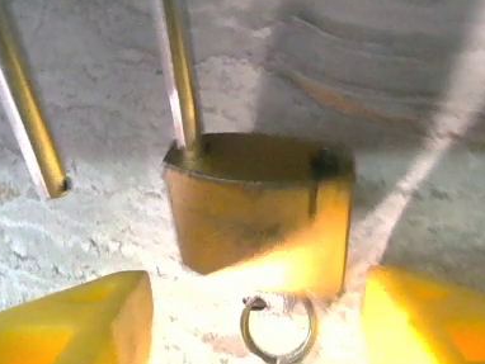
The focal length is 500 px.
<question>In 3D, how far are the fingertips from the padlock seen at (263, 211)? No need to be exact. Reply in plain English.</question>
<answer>The padlock seen at (263, 211) is located 0.03 m from the end effector's fingertips.</answer>
